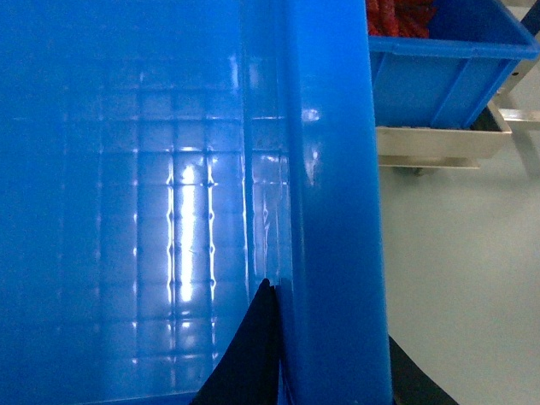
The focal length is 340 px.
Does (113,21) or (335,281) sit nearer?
(335,281)

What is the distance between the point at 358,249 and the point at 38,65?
0.25m

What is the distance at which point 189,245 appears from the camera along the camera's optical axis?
212mm

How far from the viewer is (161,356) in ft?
0.66

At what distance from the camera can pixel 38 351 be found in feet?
0.64

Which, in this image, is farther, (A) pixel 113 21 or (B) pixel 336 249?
(A) pixel 113 21

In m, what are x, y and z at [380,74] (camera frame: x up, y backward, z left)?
(0.208, -0.562, -0.180)

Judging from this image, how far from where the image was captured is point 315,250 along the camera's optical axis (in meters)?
0.06

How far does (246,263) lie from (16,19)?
216mm

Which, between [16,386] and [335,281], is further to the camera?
[16,386]

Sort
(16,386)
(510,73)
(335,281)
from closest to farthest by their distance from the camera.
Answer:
(335,281) < (16,386) < (510,73)

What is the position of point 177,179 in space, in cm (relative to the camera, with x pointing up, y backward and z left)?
(1.5, -21.9, 5.9)

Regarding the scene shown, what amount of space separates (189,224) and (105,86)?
0.11 metres

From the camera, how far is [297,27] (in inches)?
2.66

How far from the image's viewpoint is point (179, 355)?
0.20m

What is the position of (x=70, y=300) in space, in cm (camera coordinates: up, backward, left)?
(-5.8, -20.2, 11.7)

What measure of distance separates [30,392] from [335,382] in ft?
0.69

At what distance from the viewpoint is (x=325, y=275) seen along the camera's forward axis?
0.203 ft

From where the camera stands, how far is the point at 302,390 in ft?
0.20

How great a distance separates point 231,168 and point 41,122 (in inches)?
4.88

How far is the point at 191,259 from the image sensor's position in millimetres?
211

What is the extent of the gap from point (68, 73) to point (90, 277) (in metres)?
0.13

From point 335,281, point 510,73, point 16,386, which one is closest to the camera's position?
point 335,281
